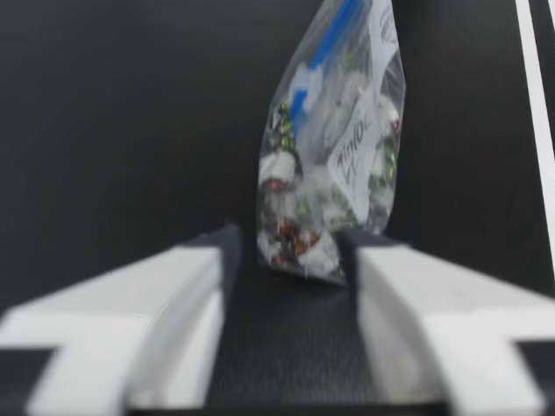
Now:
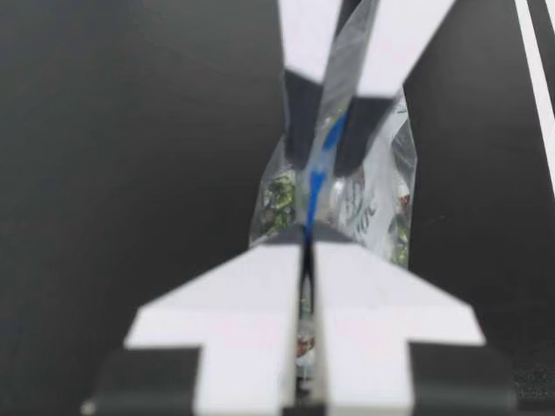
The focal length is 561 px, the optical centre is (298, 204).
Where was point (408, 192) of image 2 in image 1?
[397, 117]
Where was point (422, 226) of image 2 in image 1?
[412, 152]
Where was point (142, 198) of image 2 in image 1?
[162, 128]
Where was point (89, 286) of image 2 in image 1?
[119, 202]
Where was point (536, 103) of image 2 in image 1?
[521, 45]
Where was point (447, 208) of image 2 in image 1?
[435, 138]
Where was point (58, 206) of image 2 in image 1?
[87, 134]
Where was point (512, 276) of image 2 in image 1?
[490, 195]
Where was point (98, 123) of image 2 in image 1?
[119, 62]
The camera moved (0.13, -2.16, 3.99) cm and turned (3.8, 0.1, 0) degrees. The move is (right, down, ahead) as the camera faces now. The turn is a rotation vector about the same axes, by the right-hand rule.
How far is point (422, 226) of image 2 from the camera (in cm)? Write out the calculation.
Same point in image 1: (412, 152)
Lens distortion: small
Corrected for the turn = (412, 152) rotated by (-3.8, -0.1, 0) degrees = (411, 189)
Parallax in y = 189 - 226 = -37 px
Pixels from centre = 189 - 204 = -15 px
Depth = (focal length × move down - pixels from centre × move ahead) / parallax = (561 × (-2.16) - (-15) × 3.99) / (-37) = (-1211.76 - (-59.85)) / (-37) = -1151.91 / (-37) = 31.1 cm
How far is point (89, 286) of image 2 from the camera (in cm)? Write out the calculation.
Same point in image 1: (119, 202)
Lens distortion: small
Corrected for the turn = (119, 202) rotated by (-3.8, -0.1, 0) degrees = (118, 239)
Parallax in y = 239 - 286 = -47 px
Pixels from centre = 239 - 204 = 35 px
Depth = (focal length × move down - pixels from centre × move ahead) / parallax = (561 × (-2.16) - 35 × 3.99) / (-47) = (-1211.76 - 139.65) / (-47) = -1351.41 / (-47) = 28.8 cm
